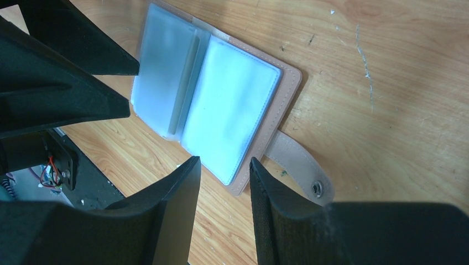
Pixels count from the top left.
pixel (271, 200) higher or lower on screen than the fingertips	lower
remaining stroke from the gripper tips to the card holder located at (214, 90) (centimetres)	6
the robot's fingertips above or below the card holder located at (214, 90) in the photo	below
